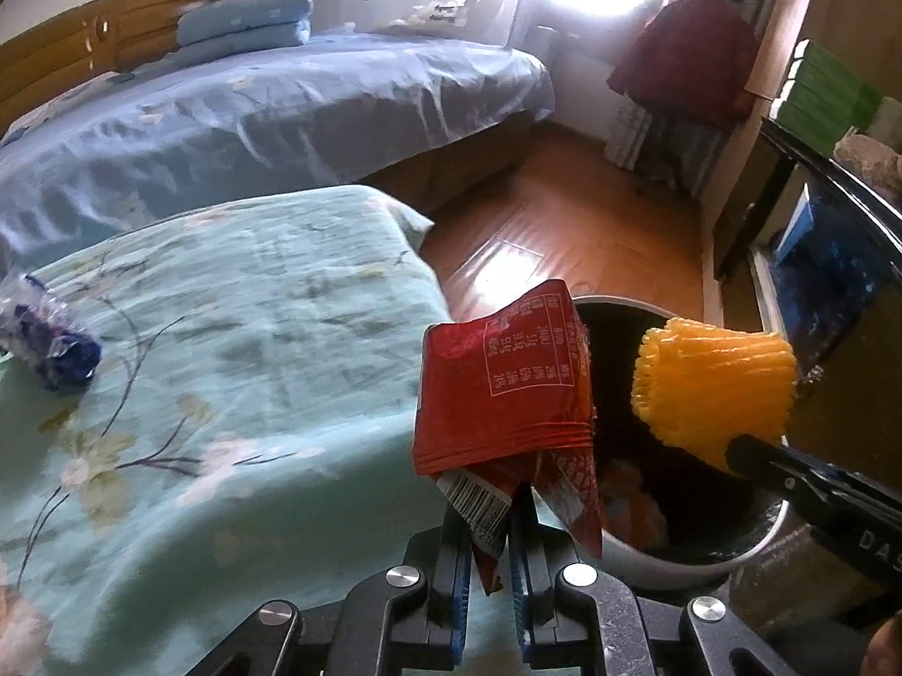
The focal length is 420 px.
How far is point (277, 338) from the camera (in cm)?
18.4
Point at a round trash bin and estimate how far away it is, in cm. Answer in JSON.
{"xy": [718, 517], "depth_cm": 26.1}
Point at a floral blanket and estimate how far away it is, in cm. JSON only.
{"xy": [232, 462], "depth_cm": 13.9}
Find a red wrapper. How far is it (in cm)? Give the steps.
Pixel: (503, 418)
Edges: (413, 446), (591, 428)
Apparent span = sqrt((591 - 413)**2 + (446 - 428)**2) = 179 px
Physical span ~ 4.2 cm
Distance = focal length * physical span / apparent span = 420 * 4.2 / 179 = 9.9 cm
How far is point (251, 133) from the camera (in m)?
0.41
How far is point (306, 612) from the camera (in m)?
0.07
